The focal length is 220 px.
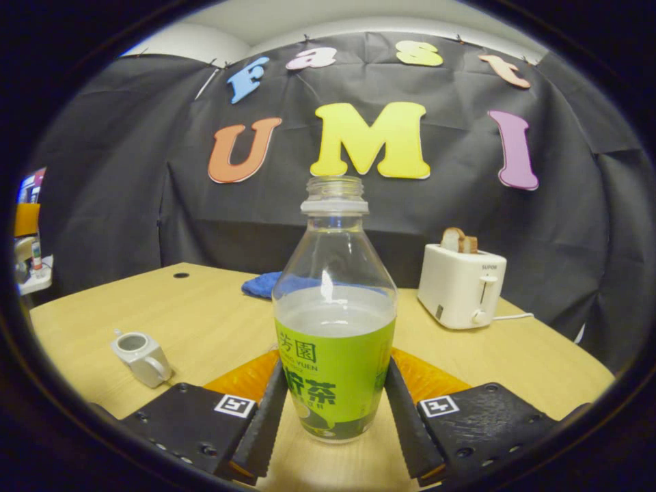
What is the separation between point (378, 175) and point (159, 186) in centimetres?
106.7

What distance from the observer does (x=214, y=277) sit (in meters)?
0.646

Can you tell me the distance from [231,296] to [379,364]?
49.3 cm

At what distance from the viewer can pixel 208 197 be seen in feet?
2.633

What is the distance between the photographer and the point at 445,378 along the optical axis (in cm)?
8.0

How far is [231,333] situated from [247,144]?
0.768 metres

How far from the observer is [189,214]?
84.8cm

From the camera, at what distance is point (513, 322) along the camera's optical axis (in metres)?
0.320

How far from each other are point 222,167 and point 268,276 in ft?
1.912

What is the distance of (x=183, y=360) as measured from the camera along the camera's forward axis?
0.227 meters

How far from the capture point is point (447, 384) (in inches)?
2.92

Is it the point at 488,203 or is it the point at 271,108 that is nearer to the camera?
the point at 488,203

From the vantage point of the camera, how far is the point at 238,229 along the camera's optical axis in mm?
748

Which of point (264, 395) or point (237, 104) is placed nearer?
point (264, 395)

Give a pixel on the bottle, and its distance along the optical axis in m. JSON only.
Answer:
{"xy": [335, 328], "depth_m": 0.088}

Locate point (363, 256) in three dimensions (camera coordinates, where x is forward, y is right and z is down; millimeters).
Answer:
(103, 17, 6)

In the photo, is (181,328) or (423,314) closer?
(181,328)

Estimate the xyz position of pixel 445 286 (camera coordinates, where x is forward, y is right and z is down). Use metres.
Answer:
(0.367, 0.223, 0.087)
